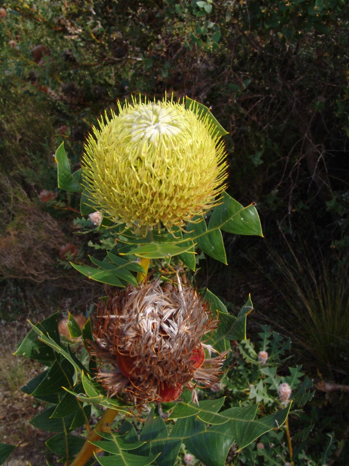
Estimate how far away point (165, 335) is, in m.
0.265
